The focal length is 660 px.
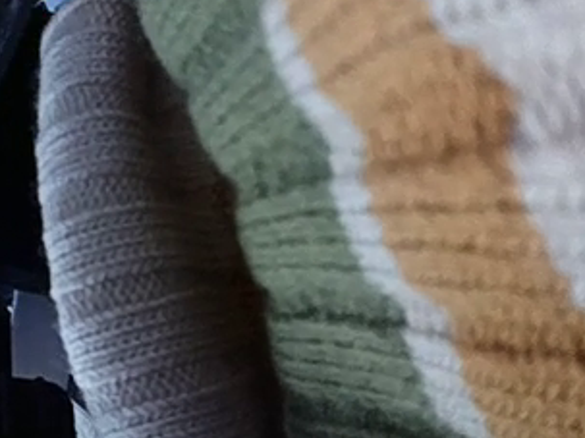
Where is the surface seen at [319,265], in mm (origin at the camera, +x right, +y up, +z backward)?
(3, -5, -68)

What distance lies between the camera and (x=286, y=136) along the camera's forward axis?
6.6 cm

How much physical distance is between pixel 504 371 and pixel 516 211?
14 mm

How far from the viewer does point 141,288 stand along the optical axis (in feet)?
0.249

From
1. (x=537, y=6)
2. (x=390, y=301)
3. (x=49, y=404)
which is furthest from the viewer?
(x=49, y=404)

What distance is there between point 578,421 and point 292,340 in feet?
0.118

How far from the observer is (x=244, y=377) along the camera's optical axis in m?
0.080

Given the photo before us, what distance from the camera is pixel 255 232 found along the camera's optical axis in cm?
7.7

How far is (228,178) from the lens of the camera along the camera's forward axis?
0.080 metres

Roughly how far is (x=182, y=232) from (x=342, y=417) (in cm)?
2.9

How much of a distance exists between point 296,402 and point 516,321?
0.115 feet

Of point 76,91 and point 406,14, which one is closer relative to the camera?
point 406,14

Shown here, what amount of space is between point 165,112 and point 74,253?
0.022m

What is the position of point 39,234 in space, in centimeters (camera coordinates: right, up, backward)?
(-5.5, -0.3, -13.6)

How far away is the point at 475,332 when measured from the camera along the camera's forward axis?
0.055 meters

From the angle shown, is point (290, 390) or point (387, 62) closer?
point (387, 62)

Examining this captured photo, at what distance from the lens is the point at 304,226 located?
0.068 meters

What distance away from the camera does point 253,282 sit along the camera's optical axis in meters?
0.083

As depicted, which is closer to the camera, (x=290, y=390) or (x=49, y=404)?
(x=290, y=390)

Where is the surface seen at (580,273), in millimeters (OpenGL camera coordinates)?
(22, -4, -46)

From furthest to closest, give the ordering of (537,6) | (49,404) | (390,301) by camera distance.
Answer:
(49,404) → (390,301) → (537,6)

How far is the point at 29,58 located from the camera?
14.1 cm
